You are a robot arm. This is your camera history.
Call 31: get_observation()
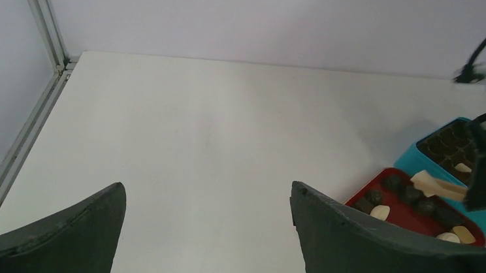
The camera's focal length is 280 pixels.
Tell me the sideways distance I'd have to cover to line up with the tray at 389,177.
right: 30.9cm
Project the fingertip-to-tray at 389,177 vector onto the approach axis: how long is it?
19.2cm
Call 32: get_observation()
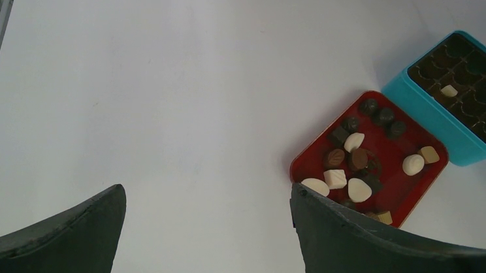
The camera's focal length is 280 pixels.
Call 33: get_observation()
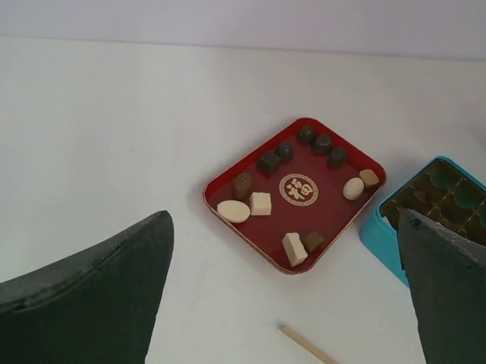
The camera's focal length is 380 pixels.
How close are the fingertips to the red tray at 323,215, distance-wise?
37.2cm
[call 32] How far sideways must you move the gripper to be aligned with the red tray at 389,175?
right: 28.1cm
